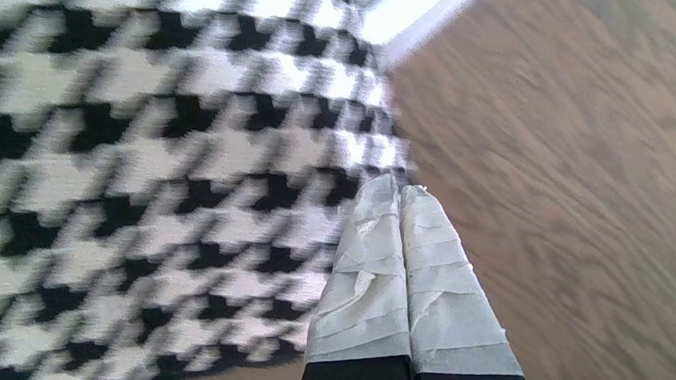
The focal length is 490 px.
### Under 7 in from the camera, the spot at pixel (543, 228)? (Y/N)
N

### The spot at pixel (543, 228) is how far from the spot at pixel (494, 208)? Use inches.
about 1.7 in

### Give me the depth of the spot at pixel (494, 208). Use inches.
about 13.7 in

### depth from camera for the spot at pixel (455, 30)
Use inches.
about 14.0 in

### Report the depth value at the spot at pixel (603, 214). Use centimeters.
about 36.7 cm

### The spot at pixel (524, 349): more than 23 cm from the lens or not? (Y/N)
Y

